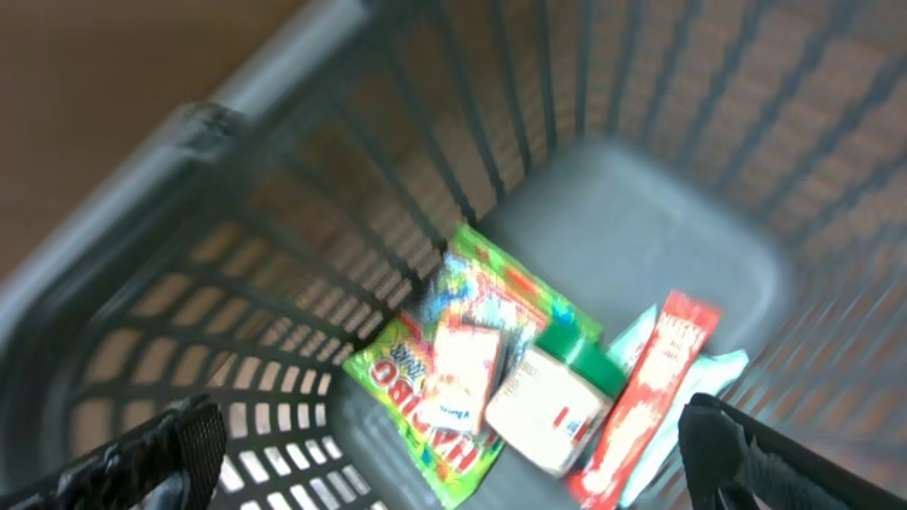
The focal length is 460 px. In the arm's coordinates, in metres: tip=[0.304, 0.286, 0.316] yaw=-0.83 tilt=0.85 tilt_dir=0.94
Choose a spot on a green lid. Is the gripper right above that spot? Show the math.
Green lid: at (561, 340)
Going straight down, the gripper lands at: (526, 431)
Offset right in the image: about 0.026 m
Offset up in the image: about 0.058 m
Image right, in the arm's axes = (cos(yaw), sin(yaw)) = (cos(-0.83), sin(-0.83)) = (0.675, -0.738)
Image up, in the arm's axes = (-sin(yaw), cos(yaw)) = (0.738, 0.675)
Move = offset right * image right + offset up * image up = 0.026 * (0.675, -0.738) + 0.058 * (0.738, 0.675) = (0.060, 0.020) m
New position = tip + move = (0.304, 0.286) + (0.060, 0.020) = (0.364, 0.306) m
Length of the move = sqrt(0.060^2 + 0.020^2) = 0.063 m
Lined up (within 0.02 m)? 0.063 >= 0.02, so no
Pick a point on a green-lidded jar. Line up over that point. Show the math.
Green-lidded jar: at (549, 405)
Going straight down, the gripper lands at: (526, 431)
Offset right in the image: about 0.015 m
Offset up in the image: about 0.015 m
Image right, in the arm's axes = (cos(yaw), sin(yaw)) = (cos(-0.83), sin(-0.83)) = (0.675, -0.738)
Image up, in the arm's axes = (-sin(yaw), cos(yaw)) = (0.738, 0.675)
Move = offset right * image right + offset up * image up = 0.015 * (0.675, -0.738) + 0.015 * (0.738, 0.675) = (0.021, -0.001) m
New position = tip + move = (0.304, 0.286) + (0.021, -0.001) = (0.325, 0.285) m
Length of the move = sqrt(0.021^2 + (-0.001)^2) = 0.021 m
Lined up before moving (within 0.02 m)? 0.021 >= 0.02, so no
